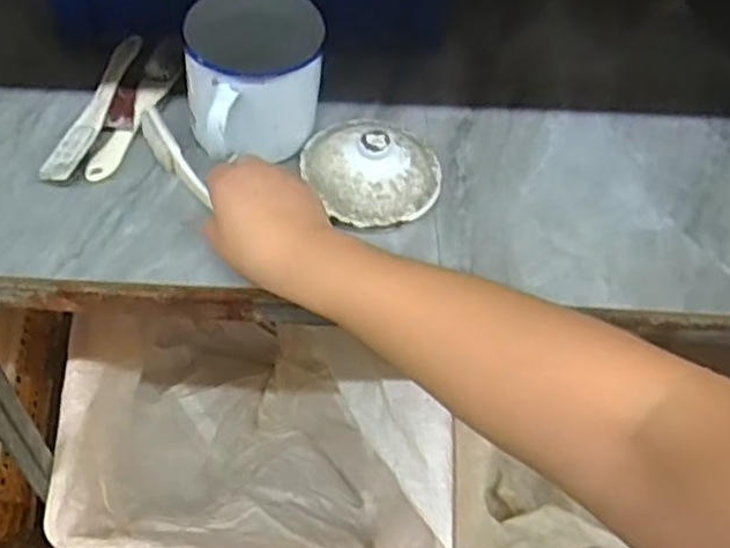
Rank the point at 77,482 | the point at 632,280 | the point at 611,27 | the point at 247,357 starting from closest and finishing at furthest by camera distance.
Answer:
the point at 632,280, the point at 611,27, the point at 77,482, the point at 247,357

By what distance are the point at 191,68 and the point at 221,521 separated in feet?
2.038

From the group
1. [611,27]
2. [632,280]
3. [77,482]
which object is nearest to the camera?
[632,280]

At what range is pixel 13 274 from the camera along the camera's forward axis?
1.608 ft

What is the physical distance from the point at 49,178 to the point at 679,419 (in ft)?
1.412

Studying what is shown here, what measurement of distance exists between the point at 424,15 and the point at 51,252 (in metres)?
0.345

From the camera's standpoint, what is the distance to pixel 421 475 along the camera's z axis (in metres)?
0.888

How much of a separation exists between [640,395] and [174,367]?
1036mm

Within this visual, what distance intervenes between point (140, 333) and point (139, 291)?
539 millimetres

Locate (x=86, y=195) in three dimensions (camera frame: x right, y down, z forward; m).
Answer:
(-0.209, -0.059, 0.534)

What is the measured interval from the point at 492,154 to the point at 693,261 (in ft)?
0.519

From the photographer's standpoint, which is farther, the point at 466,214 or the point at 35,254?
the point at 466,214

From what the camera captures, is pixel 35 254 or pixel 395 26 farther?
pixel 395 26

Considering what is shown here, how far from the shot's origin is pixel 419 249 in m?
0.549

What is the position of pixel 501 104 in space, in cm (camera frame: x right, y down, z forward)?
(10.8, -13.9, 64.8)

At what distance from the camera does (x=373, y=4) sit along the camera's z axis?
0.592 meters

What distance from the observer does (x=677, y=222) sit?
1.955 feet

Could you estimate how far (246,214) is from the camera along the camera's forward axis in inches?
17.79

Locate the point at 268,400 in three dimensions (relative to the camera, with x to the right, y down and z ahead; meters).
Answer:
(-0.163, 0.212, 1.235)

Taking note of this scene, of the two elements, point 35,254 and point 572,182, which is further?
point 572,182

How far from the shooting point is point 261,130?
1.762ft

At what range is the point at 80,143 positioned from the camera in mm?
543

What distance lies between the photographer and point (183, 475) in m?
1.156
